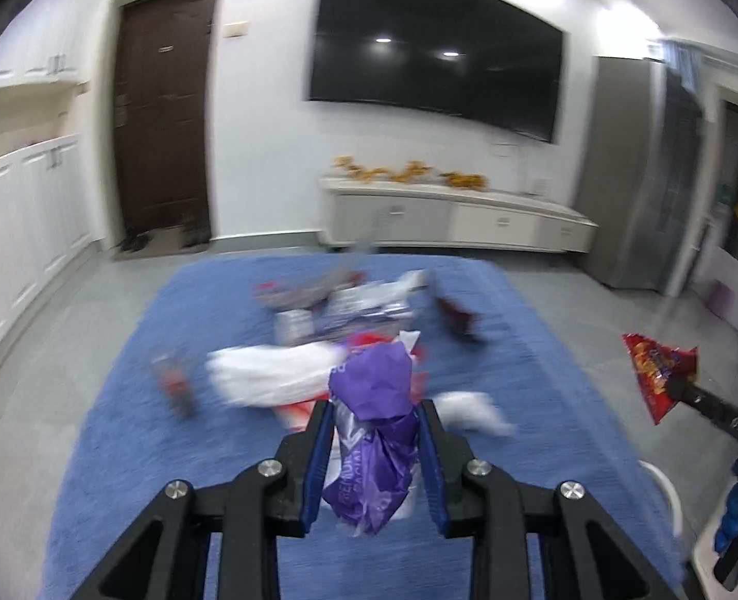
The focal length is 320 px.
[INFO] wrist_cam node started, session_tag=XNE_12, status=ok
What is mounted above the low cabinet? A large black screen is mounted on the wall above the low cabinet.
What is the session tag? The session tag is XNE_12.
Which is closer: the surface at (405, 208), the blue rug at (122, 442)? The blue rug at (122, 442)
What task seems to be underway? Grippers seem to be picking up litter such as wrappers and packaging.
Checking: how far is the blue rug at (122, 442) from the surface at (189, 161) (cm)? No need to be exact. About 221 centimeters
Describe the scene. This is a bright room with white walls, a gray floor and a large blue covering in the middle with a blurry pile of mixed litter. A gripper in front holds a crumpled purple packet, and another at the right holds a red packet. A dark door, a wall-mounted screen, a low cabinet and a tall gray appliance are in the background.
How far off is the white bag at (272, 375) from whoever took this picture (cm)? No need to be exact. About 25 centimeters
